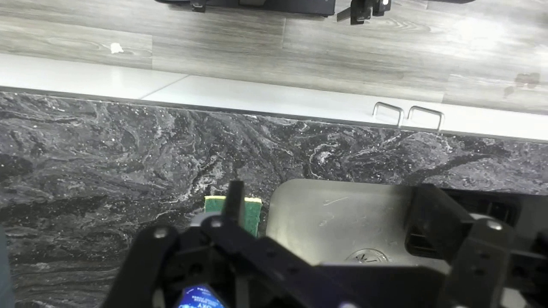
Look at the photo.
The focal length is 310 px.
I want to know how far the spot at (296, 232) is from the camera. 26.4 in
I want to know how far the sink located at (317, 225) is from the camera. 26.4 in
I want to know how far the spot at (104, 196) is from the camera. 17.1 in
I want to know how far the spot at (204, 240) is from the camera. 4.4 in
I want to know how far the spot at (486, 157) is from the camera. 19.6 in
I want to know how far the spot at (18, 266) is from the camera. 17.8 in
